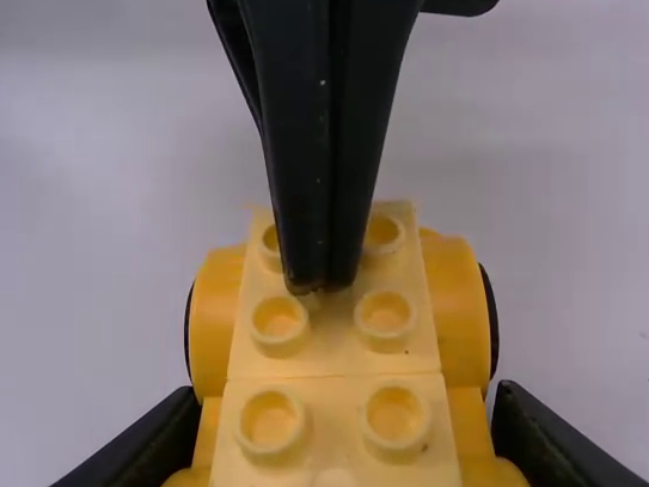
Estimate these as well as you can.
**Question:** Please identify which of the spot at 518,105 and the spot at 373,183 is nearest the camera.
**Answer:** The spot at 373,183

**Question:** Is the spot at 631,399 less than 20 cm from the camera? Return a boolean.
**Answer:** True

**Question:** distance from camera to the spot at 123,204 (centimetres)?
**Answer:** About 16.0 cm

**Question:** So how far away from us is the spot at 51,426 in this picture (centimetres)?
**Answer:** About 10.9 cm

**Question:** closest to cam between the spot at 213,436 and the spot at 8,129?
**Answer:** The spot at 213,436

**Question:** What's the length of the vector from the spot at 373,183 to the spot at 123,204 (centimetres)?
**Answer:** About 11.8 cm

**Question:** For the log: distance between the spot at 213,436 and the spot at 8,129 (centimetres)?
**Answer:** About 18.3 cm

